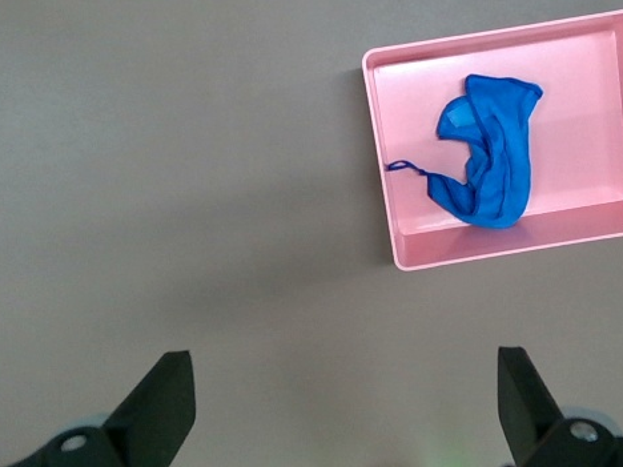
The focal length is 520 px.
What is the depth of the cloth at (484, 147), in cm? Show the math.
Real size ~ 18.5 cm
Endpoints: (443, 206), (531, 83)
Apparent size = sqrt((531 - 443)**2 + (206 - 83)**2) = 151 px
Depth = focal length * real size / apparent size = 520 * 18.5 / 151 = 63.7 cm
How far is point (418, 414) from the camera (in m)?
0.70
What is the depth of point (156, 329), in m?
0.68
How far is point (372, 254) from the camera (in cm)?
66.7
